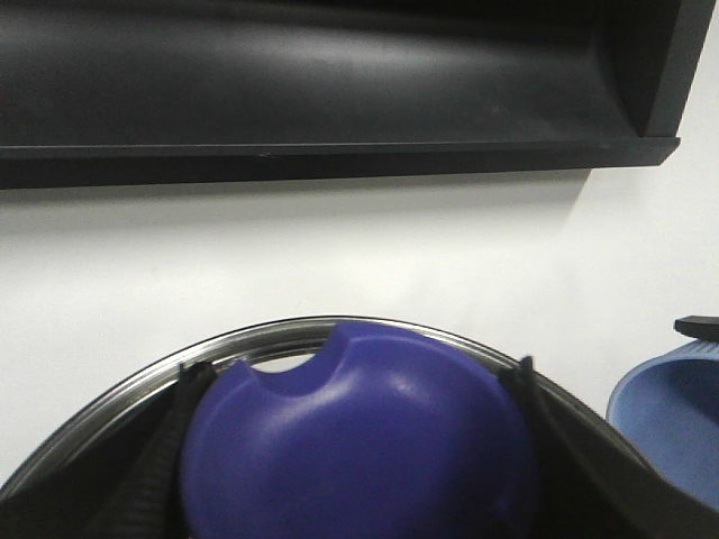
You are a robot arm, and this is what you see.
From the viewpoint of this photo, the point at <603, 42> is 418 millimeters away.
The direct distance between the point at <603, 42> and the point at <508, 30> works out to 87 millimeters.
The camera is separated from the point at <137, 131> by 288 millimeters.
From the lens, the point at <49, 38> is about 275 millimeters away.
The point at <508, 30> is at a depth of 384 millimeters.
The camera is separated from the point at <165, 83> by 295 millimeters.
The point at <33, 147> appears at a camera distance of 267 millimeters.
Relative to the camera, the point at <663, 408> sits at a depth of 260 millimeters.
